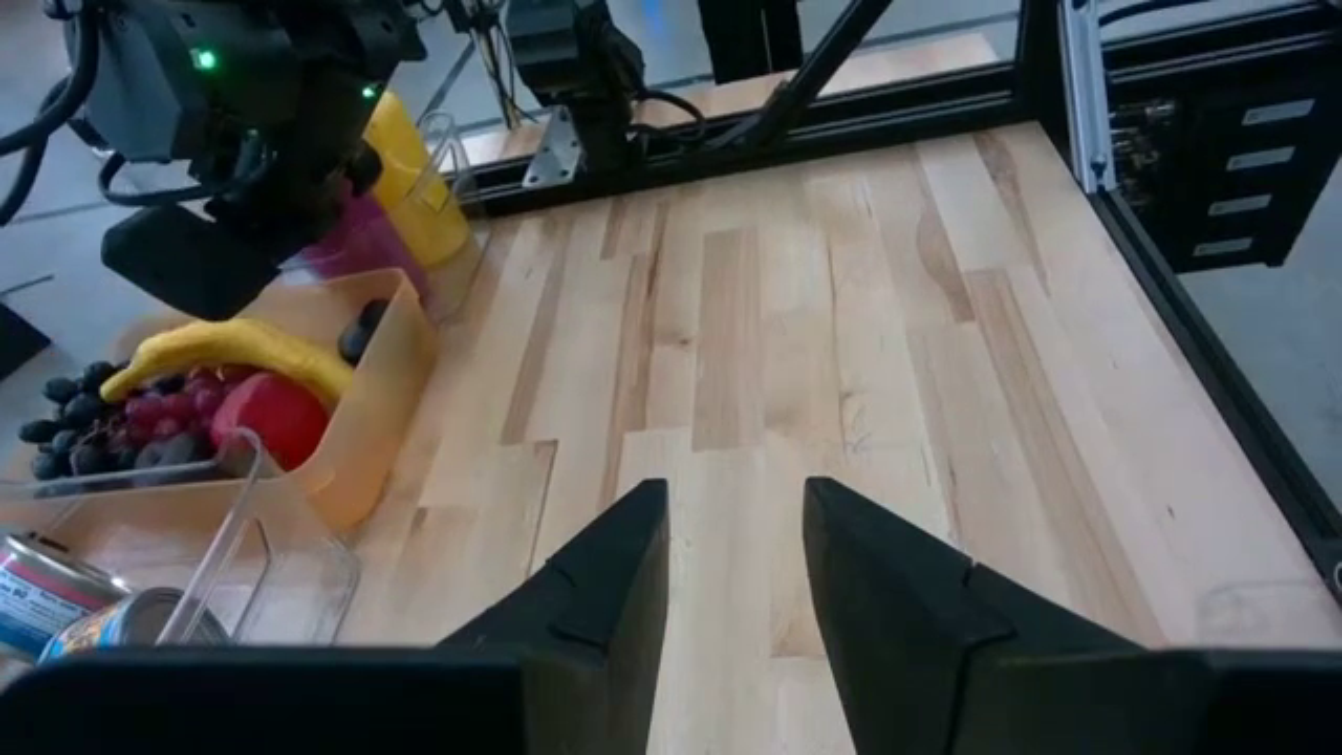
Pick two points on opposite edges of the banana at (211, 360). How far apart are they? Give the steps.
Physical span ≈ 13.9 cm
Edge pixels: (133, 359), (345, 363)
Apparent span = √((345 − 133)² + (363 − 359)²) = 212 px
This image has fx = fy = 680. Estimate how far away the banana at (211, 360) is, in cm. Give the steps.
Distance from the camera = focal length × physical span ÷ apparent span = 680 × 13.9 ÷ 212 = 44.6 cm
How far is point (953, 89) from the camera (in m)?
0.58
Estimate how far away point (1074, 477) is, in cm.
33.4
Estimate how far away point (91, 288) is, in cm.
276.1
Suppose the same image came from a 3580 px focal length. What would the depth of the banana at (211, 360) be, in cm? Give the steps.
Distance from the camera = focal length × physical span ÷ apparent span = 3580 × 13.9 ÷ 212 = 234.7 cm
